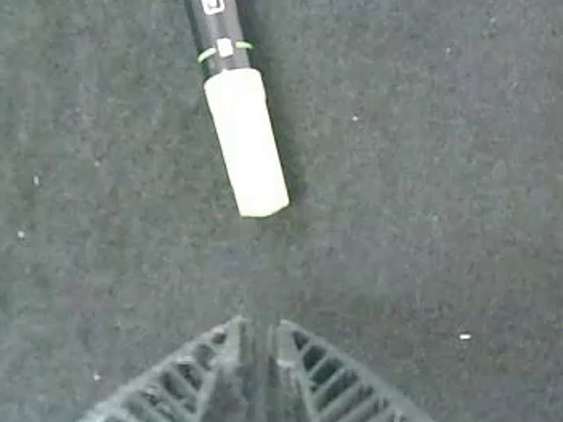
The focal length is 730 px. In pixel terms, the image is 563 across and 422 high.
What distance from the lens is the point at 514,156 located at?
14.3cm

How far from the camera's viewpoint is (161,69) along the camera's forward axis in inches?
5.67

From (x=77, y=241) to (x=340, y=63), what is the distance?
0.06m

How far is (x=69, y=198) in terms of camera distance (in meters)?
0.14

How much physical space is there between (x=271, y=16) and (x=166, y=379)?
74 millimetres

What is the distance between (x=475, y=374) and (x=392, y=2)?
0.07 metres

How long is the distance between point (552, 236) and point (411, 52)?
0.05 metres

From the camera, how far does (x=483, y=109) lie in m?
0.14

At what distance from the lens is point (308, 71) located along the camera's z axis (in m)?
0.14

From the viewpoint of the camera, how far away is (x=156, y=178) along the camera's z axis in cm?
14.3

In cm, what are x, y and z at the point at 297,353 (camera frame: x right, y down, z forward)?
(0.3, 2.3, 11.7)

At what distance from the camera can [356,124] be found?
14.4cm

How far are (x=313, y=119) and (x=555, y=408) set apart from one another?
7.3 cm

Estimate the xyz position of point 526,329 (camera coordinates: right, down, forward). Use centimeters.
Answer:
(4.8, 2.3, 14.1)

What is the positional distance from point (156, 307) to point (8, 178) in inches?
1.49

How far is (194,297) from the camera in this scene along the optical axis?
14.1 cm

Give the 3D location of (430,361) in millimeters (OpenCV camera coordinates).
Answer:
(29, 29, 140)

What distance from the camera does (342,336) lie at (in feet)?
0.46
